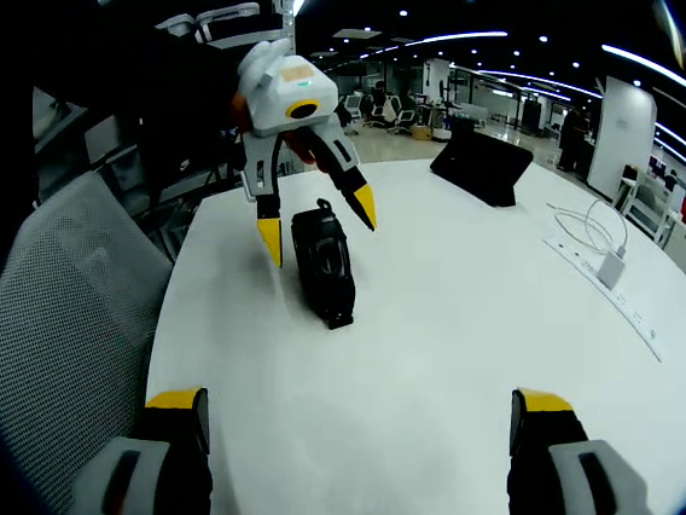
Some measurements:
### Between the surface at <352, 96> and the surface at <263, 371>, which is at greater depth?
The surface at <352, 96>.

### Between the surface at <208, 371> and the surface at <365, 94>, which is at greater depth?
The surface at <365, 94>.

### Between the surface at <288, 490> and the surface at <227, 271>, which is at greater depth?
The surface at <227, 271>.

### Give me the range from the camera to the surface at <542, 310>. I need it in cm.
22.4 centimeters.

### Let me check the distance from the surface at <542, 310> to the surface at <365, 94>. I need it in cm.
590.6 centimeters.

